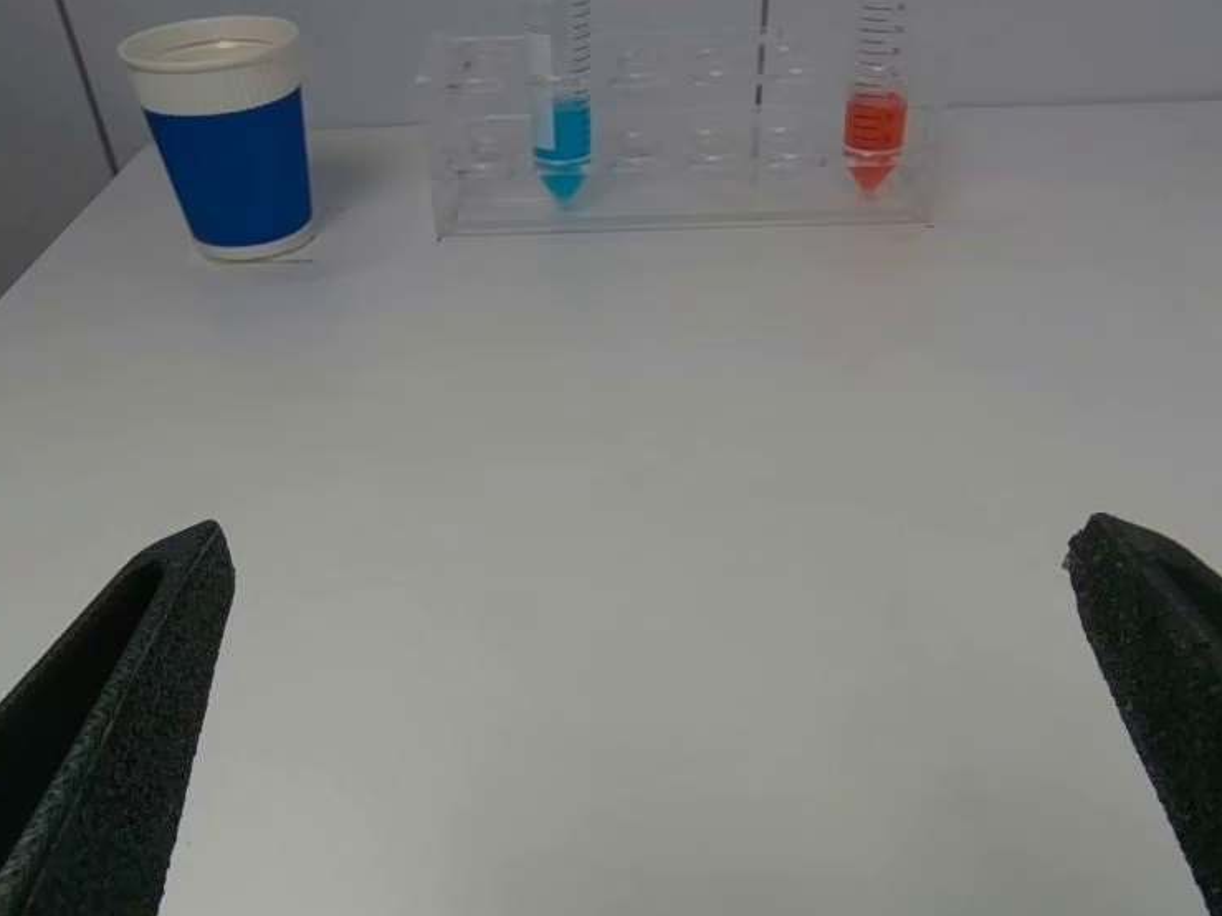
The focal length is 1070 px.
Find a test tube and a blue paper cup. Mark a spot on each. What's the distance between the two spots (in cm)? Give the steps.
Test tube: at (888, 96), depth ≈ 49.4 cm
Blue paper cup: at (219, 71), depth ≈ 45.3 cm
Difference in the image plane ≈ 29.8 cm
Depth difference = 49.4 − 45.3 = 4.1 cm
Straight-line distance = √(difference in the image plane² + depth difference²) = √(29.8² + 4.1²) = 30.1 cm
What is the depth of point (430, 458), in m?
0.386
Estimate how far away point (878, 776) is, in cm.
27.2
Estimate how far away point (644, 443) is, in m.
0.386
